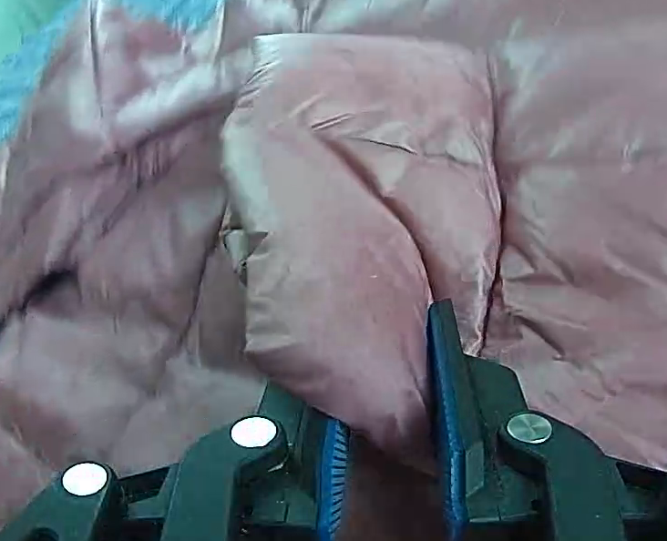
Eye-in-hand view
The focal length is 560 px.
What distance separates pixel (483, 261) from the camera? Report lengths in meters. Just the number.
0.125
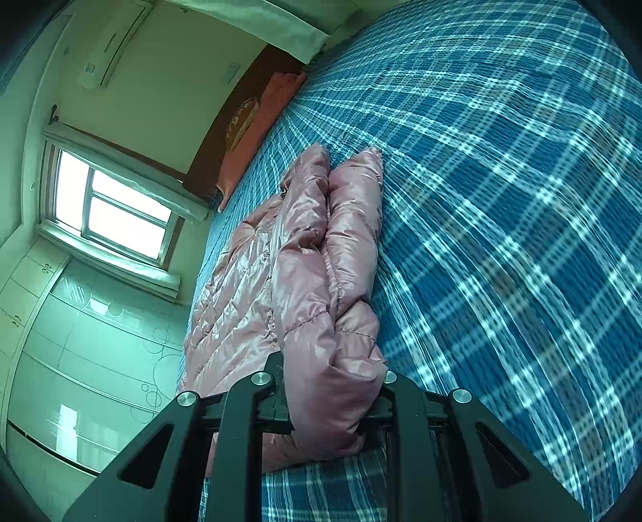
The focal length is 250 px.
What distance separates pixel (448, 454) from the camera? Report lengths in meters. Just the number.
0.056
